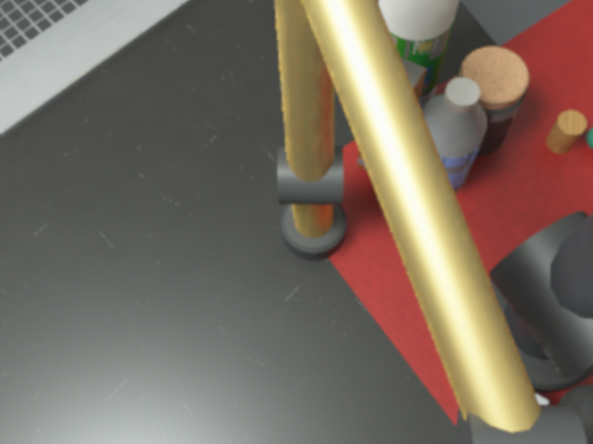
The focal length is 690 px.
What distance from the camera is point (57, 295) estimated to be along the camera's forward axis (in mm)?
750

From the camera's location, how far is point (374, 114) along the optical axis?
38.0cm

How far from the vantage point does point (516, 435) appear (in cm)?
36.2

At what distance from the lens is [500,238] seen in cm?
75.1

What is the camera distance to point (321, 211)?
0.661 m

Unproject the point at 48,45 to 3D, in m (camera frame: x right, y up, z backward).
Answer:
(-0.310, 0.221, -0.860)

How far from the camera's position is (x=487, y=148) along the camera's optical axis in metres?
0.766

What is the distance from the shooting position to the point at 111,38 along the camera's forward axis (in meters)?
0.860

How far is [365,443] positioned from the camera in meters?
0.680

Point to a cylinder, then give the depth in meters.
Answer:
(566,132), 0.745 meters
